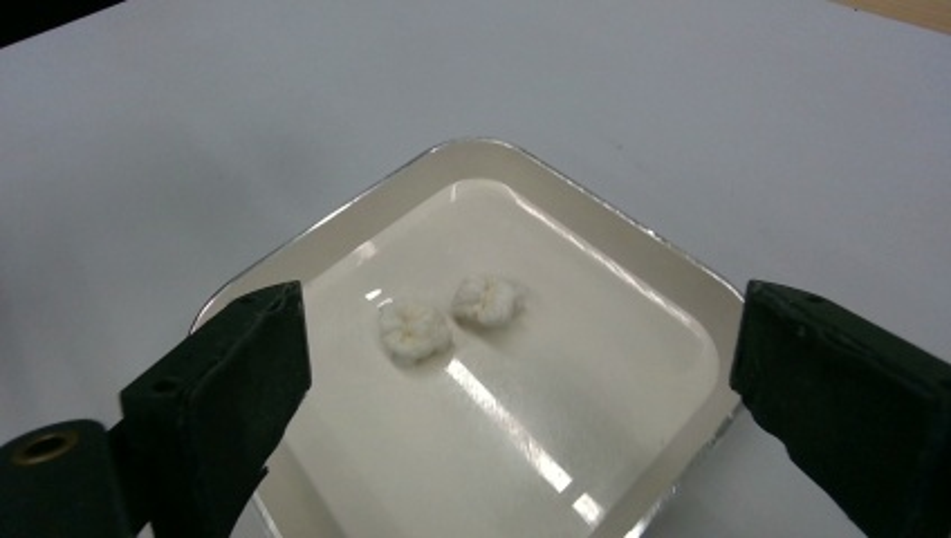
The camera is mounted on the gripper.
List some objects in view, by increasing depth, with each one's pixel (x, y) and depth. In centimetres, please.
white cotton ball: [411, 330]; 16.3 cm
white cotton ball: [485, 301]; 16.7 cm

